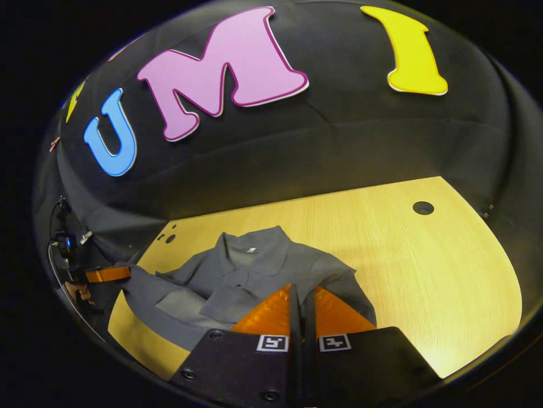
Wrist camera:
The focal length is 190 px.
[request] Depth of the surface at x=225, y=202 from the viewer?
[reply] Approximately 57.0 cm.
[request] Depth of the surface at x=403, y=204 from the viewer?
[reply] Approximately 35.4 cm.
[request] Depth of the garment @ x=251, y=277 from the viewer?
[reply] Approximately 34.0 cm.
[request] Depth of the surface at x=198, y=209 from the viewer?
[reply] Approximately 59.4 cm.
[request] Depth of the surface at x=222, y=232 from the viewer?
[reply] Approximately 49.8 cm.
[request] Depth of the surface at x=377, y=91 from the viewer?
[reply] Approximately 23.9 cm.
